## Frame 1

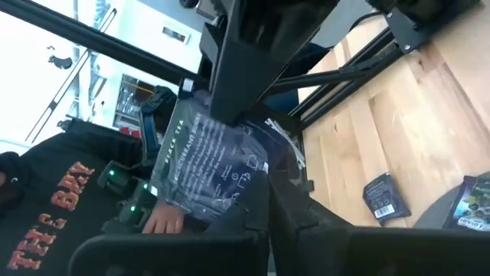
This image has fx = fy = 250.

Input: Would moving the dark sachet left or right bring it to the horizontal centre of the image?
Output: left
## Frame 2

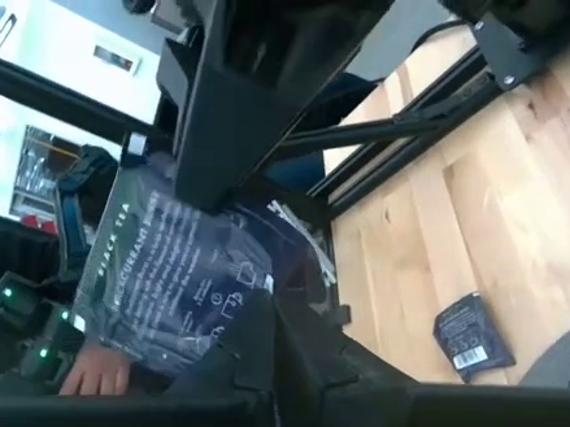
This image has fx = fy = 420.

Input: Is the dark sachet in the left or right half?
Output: right
